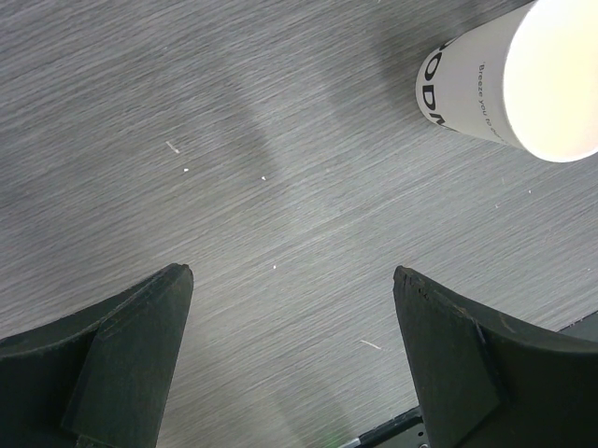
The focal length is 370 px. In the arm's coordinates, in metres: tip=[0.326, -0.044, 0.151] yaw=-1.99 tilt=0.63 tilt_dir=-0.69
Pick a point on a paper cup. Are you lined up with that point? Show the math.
Paper cup: at (514, 83)
Spot straight below the gripper: (258, 201)
Gap right in the picture: about 0.113 m
Gap up in the picture: about 0.076 m
Picture right, in the arm's axes = (cos(yaw), sin(yaw)) = (cos(-1.99), sin(-1.99)) = (-0.407, -0.913)
Picture up, in the arm's axes = (-sin(yaw), cos(yaw)) = (0.913, -0.407)
Move = gap right * picture right + gap up * picture up = 0.113 * (-0.407, -0.913) + 0.076 * (0.913, -0.407) = (0.023, -0.134) m
Goal = tip + move = (0.326, -0.044) + (0.023, -0.134) = (0.349, -0.178) m
Length of the move = sqrt(0.023^2 + (-0.134)^2) = 0.136 m
Lined up (within 0.02 m)? 0.136 >= 0.02, so no
